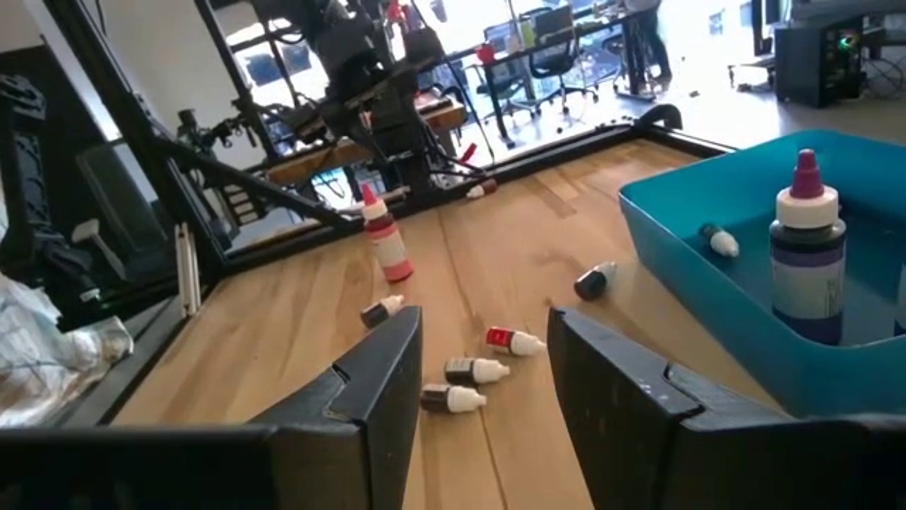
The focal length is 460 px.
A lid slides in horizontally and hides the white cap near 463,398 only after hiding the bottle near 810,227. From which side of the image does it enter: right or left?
Right
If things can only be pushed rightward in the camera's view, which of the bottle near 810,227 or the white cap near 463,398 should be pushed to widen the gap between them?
The bottle
